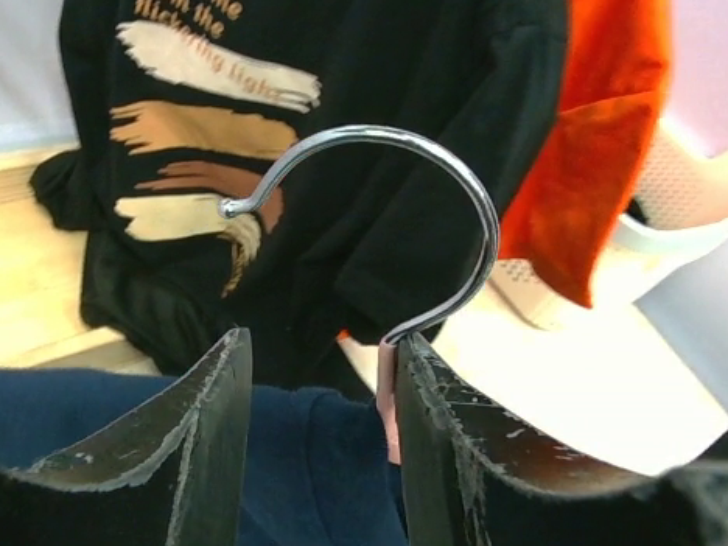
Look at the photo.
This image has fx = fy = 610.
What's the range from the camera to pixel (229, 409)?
approx. 112mm
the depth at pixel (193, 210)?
approx. 543mm
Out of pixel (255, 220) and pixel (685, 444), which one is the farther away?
pixel (685, 444)
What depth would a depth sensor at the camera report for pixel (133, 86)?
approx. 476mm
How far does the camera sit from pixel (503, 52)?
approx. 269mm
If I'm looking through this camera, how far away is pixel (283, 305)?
approx. 478mm
